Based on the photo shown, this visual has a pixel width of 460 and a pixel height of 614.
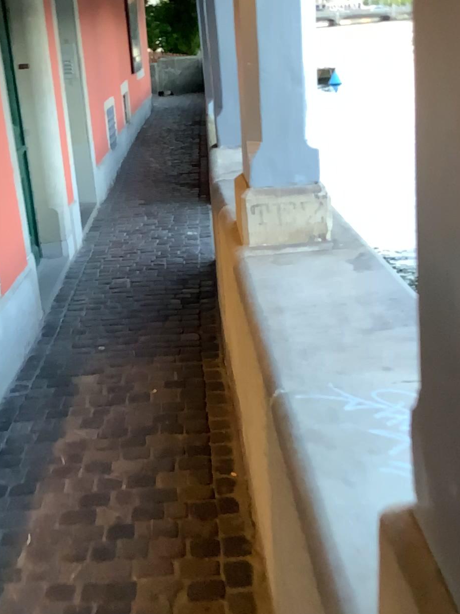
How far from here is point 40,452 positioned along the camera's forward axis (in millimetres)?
2807

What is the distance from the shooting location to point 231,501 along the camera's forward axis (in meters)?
2.47

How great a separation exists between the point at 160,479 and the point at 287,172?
1.07 m

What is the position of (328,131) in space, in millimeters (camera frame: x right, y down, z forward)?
(309, -550, 2465)

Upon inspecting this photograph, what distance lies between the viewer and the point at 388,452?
1.32 metres

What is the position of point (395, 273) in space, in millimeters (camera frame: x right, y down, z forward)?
(444, -91, 2143)

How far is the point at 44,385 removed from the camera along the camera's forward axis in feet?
10.9

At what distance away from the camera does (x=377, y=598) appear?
3.11 ft

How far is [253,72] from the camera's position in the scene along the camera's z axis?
238 cm

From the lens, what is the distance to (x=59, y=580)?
2.15m

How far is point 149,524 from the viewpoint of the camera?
238 cm

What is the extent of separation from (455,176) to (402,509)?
445mm

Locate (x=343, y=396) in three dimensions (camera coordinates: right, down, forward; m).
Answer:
(0.21, 0.17, 1.51)

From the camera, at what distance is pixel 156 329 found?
3.87 m

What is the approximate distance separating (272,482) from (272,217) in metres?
0.95

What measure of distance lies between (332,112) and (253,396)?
101 cm
